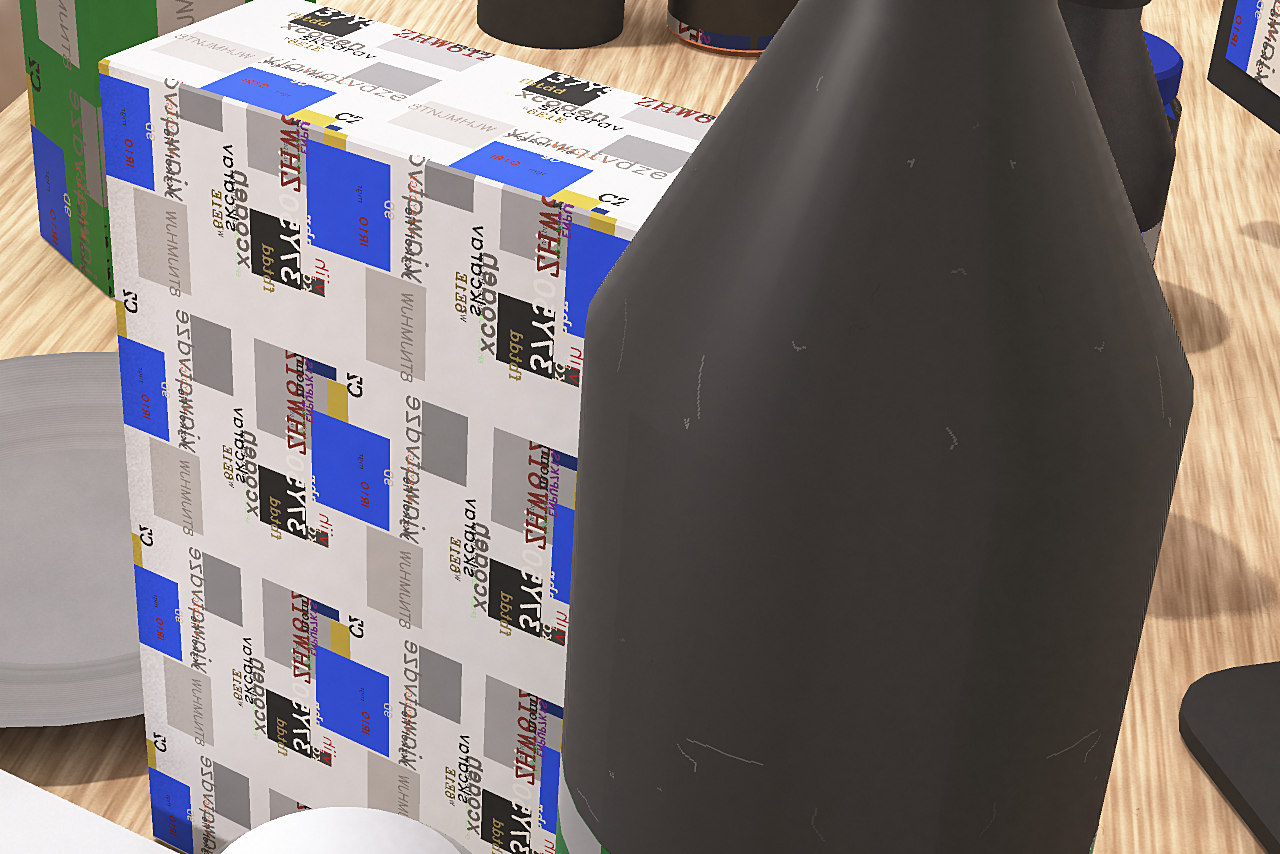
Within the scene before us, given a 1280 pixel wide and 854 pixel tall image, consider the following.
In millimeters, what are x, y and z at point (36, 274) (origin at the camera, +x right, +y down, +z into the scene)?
(-233, -59, 812)

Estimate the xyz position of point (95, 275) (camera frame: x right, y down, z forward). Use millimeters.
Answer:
(-208, -58, 803)

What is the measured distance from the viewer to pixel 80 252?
810 millimetres

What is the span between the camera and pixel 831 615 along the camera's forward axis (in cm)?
27.8

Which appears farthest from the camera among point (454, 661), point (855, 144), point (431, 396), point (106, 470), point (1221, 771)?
point (106, 470)

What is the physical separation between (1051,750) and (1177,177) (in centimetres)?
71.3

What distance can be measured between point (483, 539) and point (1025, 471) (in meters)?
0.185

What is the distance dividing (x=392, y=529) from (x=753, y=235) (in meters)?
0.192

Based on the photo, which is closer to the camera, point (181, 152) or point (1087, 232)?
point (1087, 232)

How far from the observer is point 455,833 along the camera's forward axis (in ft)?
1.571

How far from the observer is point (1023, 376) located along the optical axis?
10.60 inches

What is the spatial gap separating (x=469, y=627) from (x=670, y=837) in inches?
5.78

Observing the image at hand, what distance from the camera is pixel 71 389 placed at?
713 mm

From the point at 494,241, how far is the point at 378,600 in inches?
3.89

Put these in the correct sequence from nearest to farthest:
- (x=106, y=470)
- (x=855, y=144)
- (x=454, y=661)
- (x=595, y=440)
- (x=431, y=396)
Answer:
(x=855, y=144)
(x=595, y=440)
(x=431, y=396)
(x=454, y=661)
(x=106, y=470)

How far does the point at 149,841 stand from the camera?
502 millimetres

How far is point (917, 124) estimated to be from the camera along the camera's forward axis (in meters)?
0.266

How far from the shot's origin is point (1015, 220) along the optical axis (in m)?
0.268

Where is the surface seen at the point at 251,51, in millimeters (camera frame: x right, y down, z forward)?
(-82, -79, 445)

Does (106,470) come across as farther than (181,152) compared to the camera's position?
Yes

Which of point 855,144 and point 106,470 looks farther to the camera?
point 106,470

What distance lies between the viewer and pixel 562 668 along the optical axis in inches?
17.27

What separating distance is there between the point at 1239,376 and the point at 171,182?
0.489m
